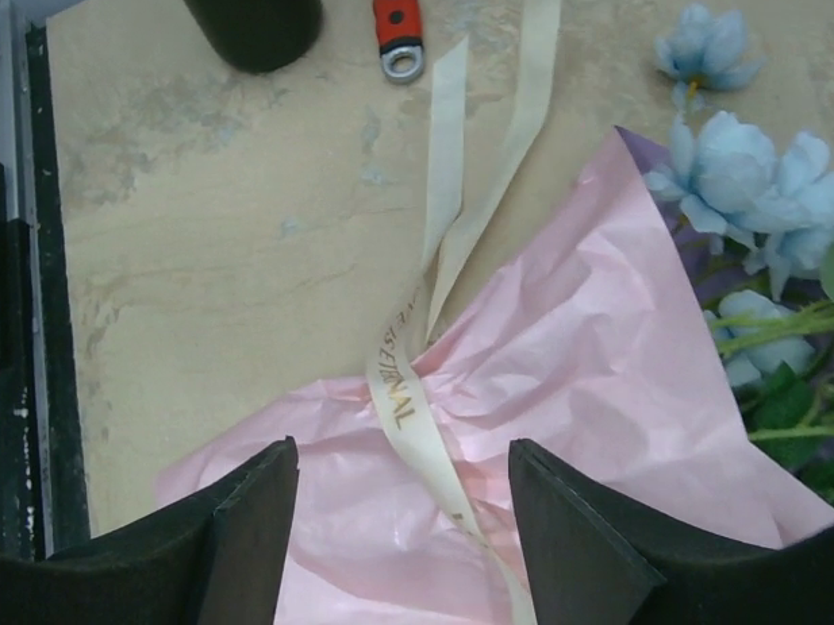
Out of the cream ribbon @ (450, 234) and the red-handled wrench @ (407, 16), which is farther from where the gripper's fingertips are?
red-handled wrench
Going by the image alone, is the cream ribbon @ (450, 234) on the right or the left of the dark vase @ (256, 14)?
right
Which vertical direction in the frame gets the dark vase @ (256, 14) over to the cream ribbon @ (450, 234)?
down
